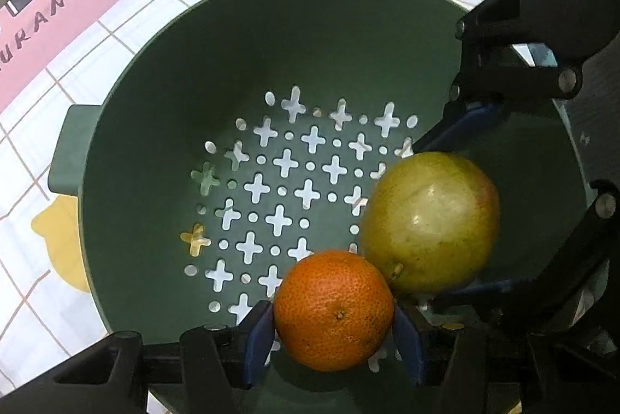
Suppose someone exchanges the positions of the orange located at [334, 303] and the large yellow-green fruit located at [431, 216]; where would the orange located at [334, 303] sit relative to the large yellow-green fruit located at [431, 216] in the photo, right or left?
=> right
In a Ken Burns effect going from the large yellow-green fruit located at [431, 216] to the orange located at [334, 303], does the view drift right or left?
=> left
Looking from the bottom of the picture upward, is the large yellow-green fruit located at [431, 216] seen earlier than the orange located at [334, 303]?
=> no
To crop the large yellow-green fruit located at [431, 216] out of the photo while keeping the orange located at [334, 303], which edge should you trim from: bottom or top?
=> top
